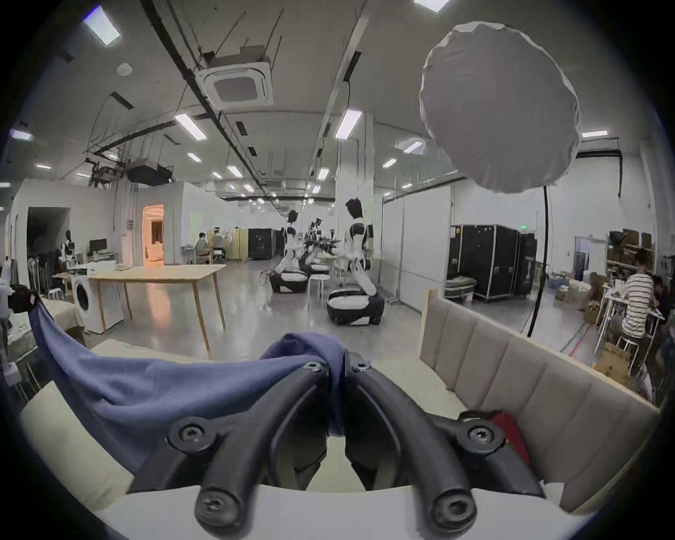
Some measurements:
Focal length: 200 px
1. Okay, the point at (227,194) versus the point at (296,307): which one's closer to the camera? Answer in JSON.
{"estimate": "point at (296,307)"}
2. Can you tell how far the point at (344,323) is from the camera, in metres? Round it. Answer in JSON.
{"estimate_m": 2.3}
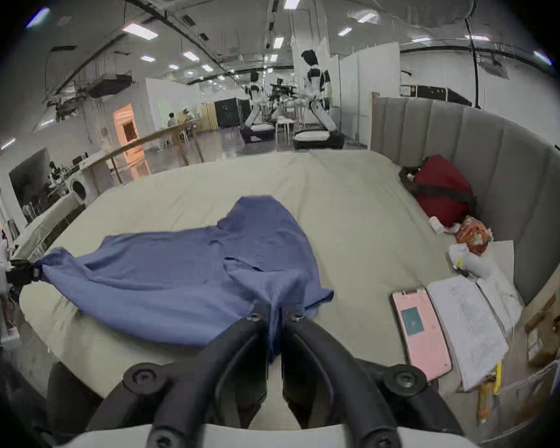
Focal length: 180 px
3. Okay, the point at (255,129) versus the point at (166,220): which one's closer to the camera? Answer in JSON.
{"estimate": "point at (166,220)"}
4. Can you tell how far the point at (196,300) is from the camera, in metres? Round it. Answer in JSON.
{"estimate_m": 0.2}
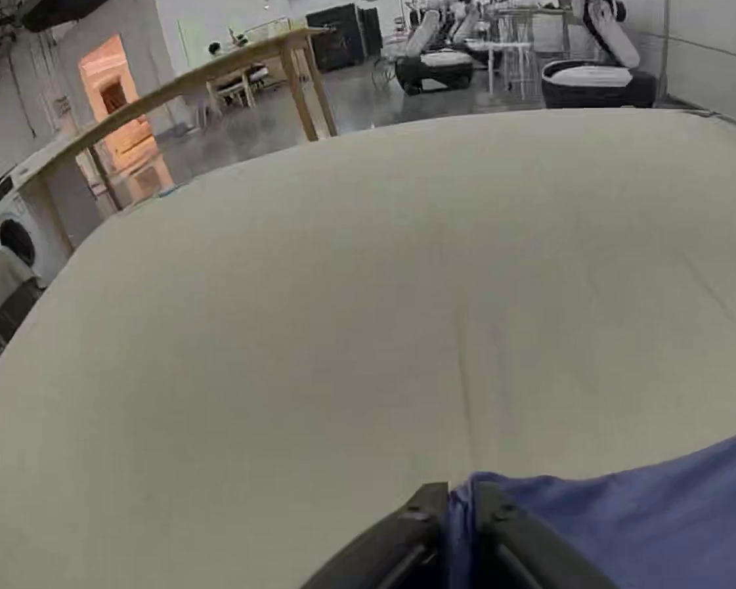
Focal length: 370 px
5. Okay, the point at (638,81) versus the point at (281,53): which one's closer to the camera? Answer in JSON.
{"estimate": "point at (281,53)"}
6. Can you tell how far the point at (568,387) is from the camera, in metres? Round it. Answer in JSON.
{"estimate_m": 0.2}
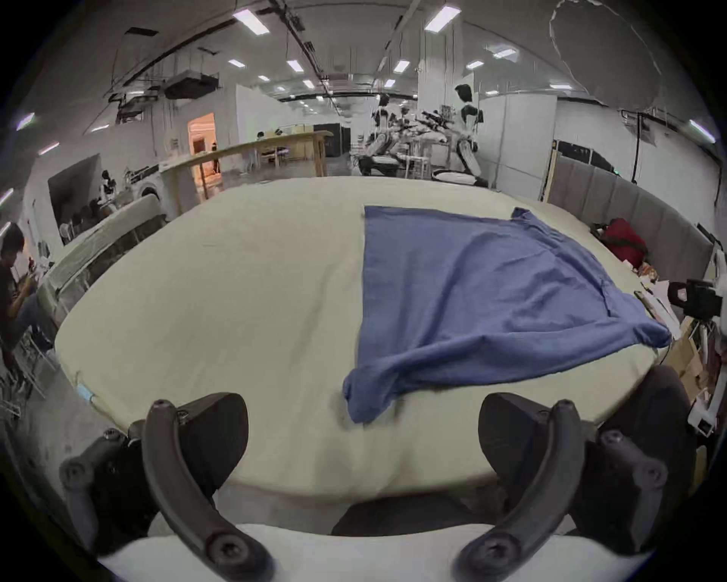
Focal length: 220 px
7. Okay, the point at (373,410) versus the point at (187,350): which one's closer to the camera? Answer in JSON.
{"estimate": "point at (373,410)"}
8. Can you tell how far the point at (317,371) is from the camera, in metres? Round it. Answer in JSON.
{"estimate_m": 0.2}
